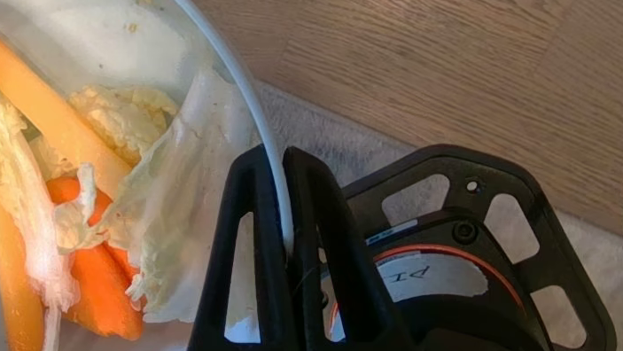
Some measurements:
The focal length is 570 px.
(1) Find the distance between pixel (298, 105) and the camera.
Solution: 78.8 cm.
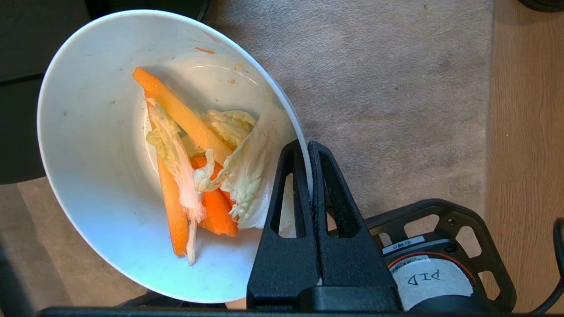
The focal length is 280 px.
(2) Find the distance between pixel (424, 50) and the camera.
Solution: 68.1 cm.
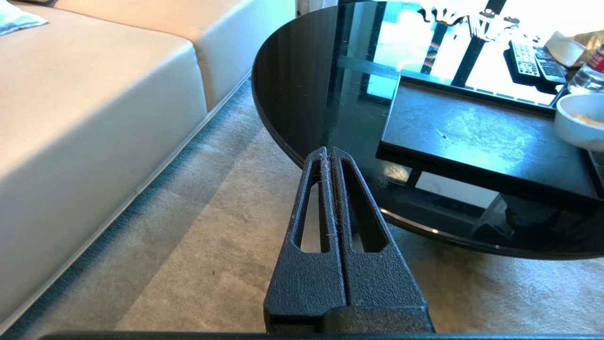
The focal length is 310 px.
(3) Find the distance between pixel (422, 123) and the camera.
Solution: 59.4 cm.
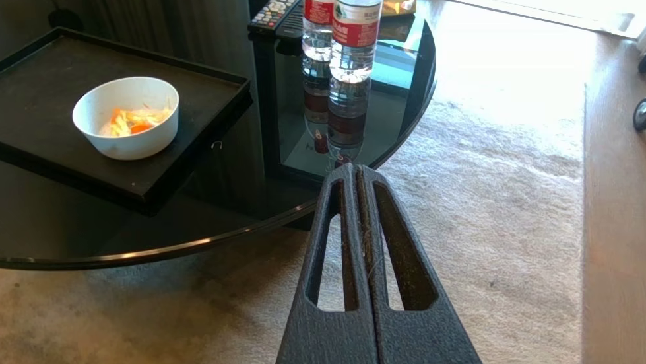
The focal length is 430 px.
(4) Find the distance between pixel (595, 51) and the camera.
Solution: 159.2 cm.
